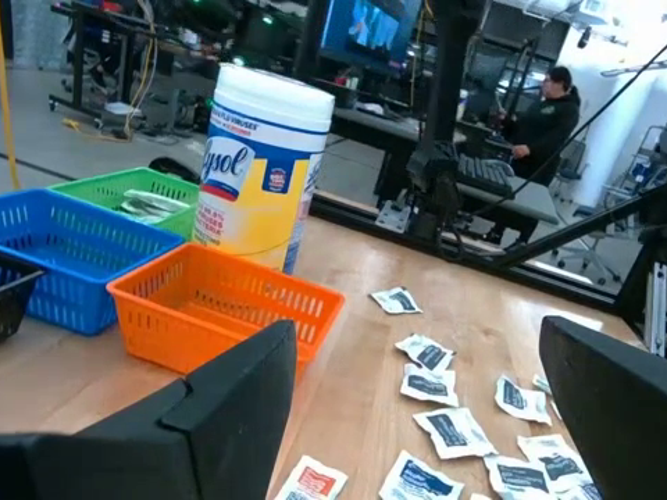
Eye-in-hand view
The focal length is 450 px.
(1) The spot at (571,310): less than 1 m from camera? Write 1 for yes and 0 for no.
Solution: 1
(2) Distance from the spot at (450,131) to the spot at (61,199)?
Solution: ~0.519 m.
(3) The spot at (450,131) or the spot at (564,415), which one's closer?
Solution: The spot at (564,415).
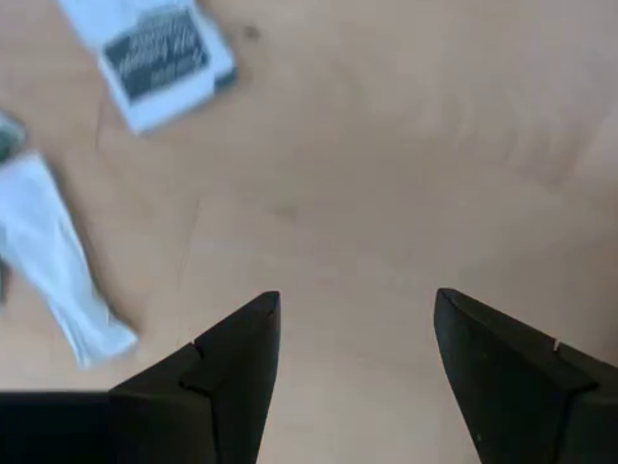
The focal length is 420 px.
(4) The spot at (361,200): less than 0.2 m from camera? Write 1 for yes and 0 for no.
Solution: 1
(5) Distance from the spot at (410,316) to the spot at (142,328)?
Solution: ~0.117 m.
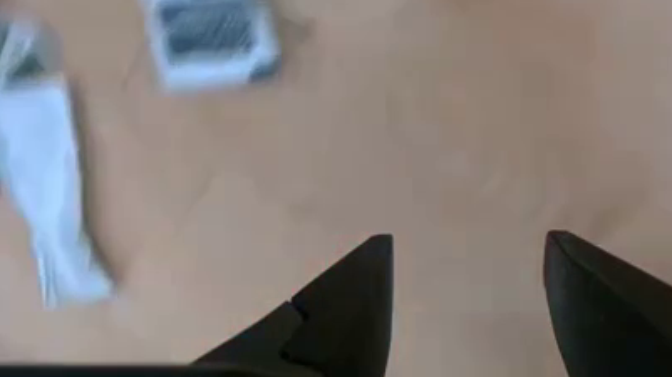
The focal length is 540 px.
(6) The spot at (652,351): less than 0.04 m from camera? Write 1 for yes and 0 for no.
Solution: 0
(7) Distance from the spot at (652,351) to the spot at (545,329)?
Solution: ~0.135 m.
